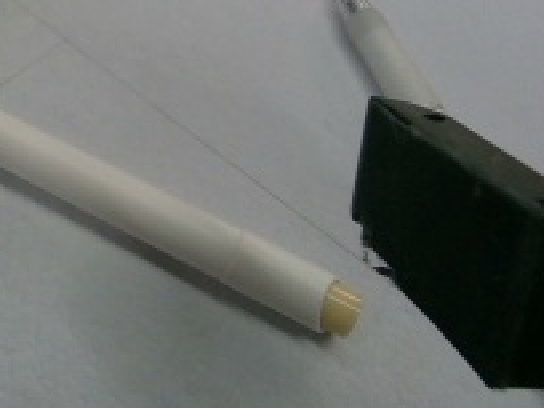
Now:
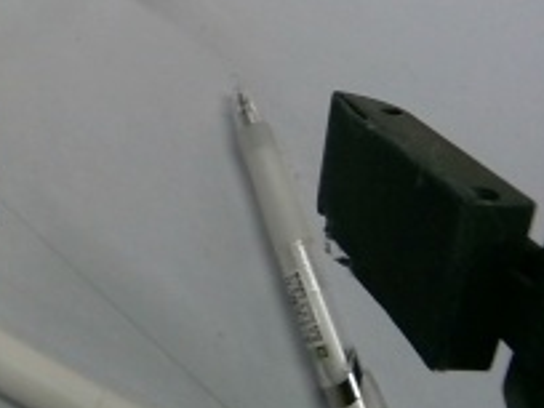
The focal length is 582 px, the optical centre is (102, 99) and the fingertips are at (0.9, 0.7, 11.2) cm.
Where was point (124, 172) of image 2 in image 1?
[232, 53]
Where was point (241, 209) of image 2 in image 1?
[357, 88]
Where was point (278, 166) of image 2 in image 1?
[394, 43]
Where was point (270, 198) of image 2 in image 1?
[388, 71]
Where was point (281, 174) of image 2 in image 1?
[398, 50]
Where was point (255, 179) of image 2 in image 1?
[369, 59]
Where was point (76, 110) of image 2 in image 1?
[179, 3]
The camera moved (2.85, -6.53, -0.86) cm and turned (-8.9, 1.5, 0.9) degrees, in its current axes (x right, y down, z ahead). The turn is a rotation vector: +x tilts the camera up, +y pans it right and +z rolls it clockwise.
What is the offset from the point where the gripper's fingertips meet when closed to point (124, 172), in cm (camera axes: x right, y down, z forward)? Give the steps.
Match in image 1: (232, 53)
Lens distortion: small
With the camera's turn undone = (232, 53) rotated by (8.9, -1.5, -0.9) degrees = (218, -41)
Shift in y = -41 - 172 = -213 px
Pixels from centre = -41 - 99 = -140 px
Depth = (focal length * move down - pixels from centre * move ahead) / shift = (582 * (-6.53) - (-140) * (-0.86)) / (-213) = (-3800.46 - 120.4) / (-213) = -3920.86 / (-213) = 18.4 cm
Right of the camera = (x - centre x) * depth / focal length = (124 - 102) * 18.4 / 582 = 0.7 cm
Down from the camera = (y - centre y) * depth / focal length = (172 - 99) * 18.4 / 582 = 2.3 cm
Offset = (right, down, depth) - fingertips = (0.7, 2.3, 18.4) - (0.9, 0.7, 11.2) = (-0.2, 1.6, 7.2) cm
Between the fingers? no
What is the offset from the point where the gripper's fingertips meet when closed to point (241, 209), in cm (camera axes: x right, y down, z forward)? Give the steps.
Match in image 1: (357, 88)
Lens distortion: small
With the camera's turn undone = (357, 88) rotated by (8.9, -1.5, -0.9) degrees = (342, -7)
Shift in y = -7 - 209 = -216 px
Pixels from centre = -7 - 99 = -106 px
Depth = (focal length * move down - pixels from centre * move ahead) / shift = (582 * (-6.53) - (-106) * (-0.86)) / (-216) = (-3800.46 - 91.16) / (-216) = -3891.62 / (-216) = 18.0 cm
Right of the camera = (x - centre x) * depth / focal length = (241 - 102) * 18.0 / 582 = 4.3 cm
Down from the camera = (y - centre y) * depth / focal length = (209 - 99) * 18.0 / 582 = 3.4 cm
Offset = (right, down, depth) - fingertips = (4.3, 3.4, 18.0) - (0.9, 0.7, 11.2) = (3.4, 2.7, 6.8) cm
Between the fingers? no
